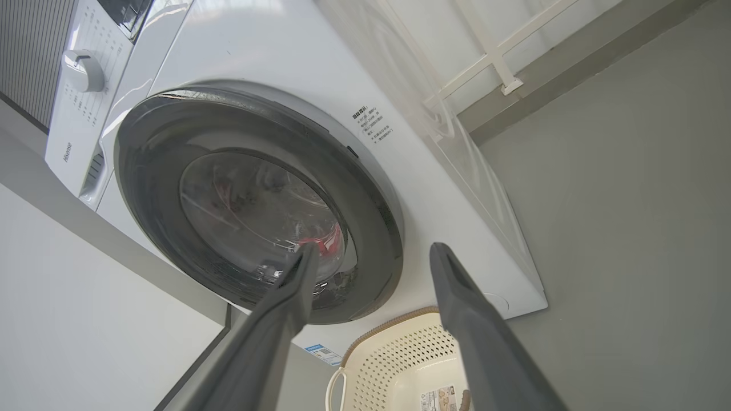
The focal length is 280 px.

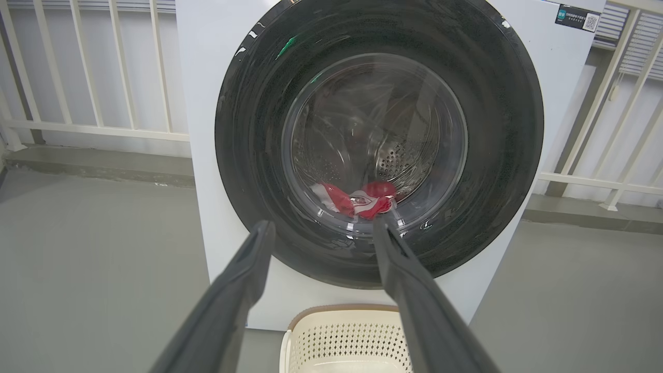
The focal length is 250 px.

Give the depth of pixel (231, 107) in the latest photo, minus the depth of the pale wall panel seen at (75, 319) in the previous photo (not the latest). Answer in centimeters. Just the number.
-86.9
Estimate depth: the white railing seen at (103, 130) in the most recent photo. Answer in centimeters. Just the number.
98.4
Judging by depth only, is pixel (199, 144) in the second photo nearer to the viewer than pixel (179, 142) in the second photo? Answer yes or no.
yes
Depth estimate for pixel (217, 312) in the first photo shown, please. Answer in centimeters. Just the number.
140.1
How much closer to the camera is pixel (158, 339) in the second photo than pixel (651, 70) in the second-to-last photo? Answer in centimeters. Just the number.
16.8
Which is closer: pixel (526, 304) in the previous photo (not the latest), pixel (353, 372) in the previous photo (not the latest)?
pixel (526, 304) in the previous photo (not the latest)
